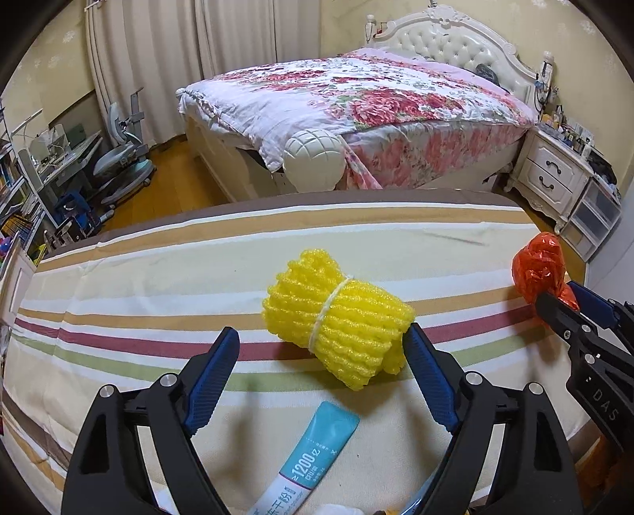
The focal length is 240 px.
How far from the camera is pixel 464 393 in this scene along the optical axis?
0.209ft

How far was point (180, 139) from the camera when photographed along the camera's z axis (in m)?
1.992

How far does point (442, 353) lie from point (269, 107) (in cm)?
48.1

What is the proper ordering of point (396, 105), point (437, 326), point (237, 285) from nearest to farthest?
point (437, 326) < point (237, 285) < point (396, 105)

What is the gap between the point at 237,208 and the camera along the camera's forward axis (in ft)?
0.728

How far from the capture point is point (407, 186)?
0.560 m

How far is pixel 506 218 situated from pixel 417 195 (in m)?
0.108

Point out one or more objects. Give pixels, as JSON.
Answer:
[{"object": "red bag", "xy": [539, 266]}, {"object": "yellow foam net roll", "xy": [337, 317]}]

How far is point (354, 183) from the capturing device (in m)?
0.378

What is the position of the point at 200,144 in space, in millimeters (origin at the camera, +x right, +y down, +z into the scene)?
(-787, -804, 1314)

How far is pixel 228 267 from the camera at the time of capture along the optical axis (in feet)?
0.588

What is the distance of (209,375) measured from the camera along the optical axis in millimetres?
76

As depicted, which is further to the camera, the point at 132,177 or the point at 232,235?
the point at 132,177

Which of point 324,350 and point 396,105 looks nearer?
point 324,350

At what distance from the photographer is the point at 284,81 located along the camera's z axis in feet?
2.034

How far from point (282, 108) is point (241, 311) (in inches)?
15.43

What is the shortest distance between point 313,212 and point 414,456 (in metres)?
0.200

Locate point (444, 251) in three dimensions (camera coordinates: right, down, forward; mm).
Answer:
(101, -12, 181)
